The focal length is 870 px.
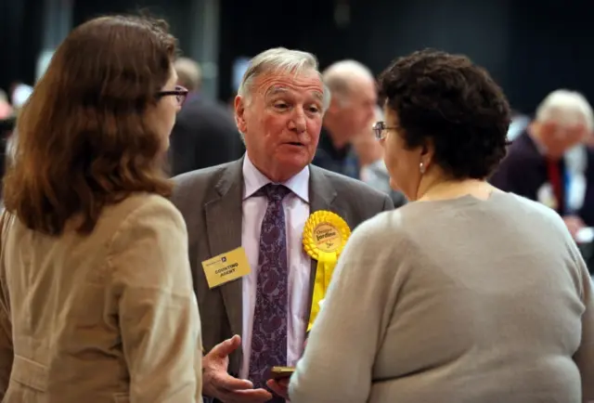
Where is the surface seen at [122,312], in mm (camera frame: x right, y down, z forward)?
(-324, 206, 1627)

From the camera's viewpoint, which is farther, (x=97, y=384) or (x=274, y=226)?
(x=274, y=226)

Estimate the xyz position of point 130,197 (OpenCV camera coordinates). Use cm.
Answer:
(-32, -1, 167)

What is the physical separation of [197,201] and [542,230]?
99 centimetres

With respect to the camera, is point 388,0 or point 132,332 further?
point 388,0

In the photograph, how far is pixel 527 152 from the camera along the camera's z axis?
543cm

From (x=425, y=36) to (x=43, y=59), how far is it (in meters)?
4.58

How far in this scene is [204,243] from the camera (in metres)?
2.37

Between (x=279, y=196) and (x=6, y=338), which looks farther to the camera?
(x=279, y=196)

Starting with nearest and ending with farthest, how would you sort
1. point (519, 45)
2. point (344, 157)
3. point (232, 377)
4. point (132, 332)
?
point (132, 332), point (232, 377), point (344, 157), point (519, 45)

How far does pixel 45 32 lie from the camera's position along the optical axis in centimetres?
967

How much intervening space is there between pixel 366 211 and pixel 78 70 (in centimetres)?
107

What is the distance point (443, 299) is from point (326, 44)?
9.93 m

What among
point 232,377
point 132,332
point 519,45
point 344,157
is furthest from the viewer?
point 519,45

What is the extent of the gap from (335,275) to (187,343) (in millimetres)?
349

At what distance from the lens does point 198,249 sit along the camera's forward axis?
2.37 metres

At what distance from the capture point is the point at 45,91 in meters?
1.71

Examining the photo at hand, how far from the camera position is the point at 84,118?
1.66 meters

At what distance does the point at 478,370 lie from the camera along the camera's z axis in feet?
5.70

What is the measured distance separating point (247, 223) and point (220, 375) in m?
0.46

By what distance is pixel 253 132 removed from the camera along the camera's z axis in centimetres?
249

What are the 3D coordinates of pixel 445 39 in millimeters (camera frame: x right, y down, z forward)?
(1822, -1980, 10695)

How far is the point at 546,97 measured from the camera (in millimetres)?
10570
